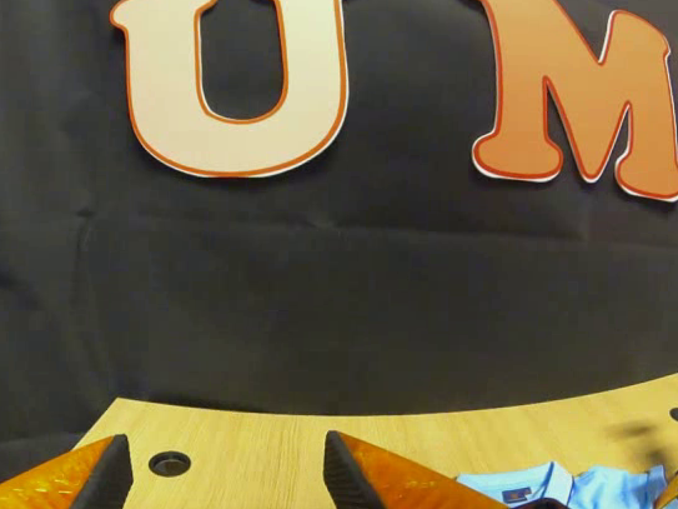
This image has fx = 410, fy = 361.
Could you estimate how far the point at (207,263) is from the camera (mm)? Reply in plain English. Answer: The distance from the camera to the point at (207,263) is 505 mm.
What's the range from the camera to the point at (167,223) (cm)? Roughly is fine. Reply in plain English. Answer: Measured from the camera, the point at (167,223) is 49 cm away.
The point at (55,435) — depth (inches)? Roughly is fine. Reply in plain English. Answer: From the viewpoint of this photo, the point at (55,435) is 19 in away.
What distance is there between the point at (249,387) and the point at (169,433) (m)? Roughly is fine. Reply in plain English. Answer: Taking depth into account, the point at (249,387) and the point at (169,433) are 0.14 m apart.
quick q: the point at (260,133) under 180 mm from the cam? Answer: nope
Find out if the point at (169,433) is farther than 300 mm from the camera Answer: yep
